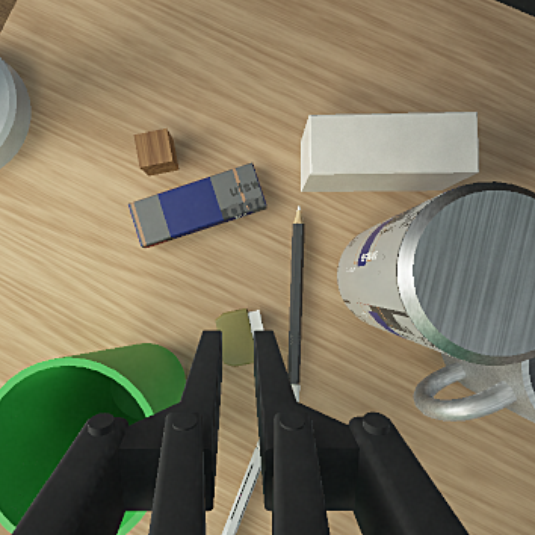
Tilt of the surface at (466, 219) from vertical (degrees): 90
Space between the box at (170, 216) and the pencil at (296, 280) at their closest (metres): 0.019
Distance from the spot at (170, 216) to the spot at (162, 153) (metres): 0.039
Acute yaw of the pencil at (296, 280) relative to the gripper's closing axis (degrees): 87
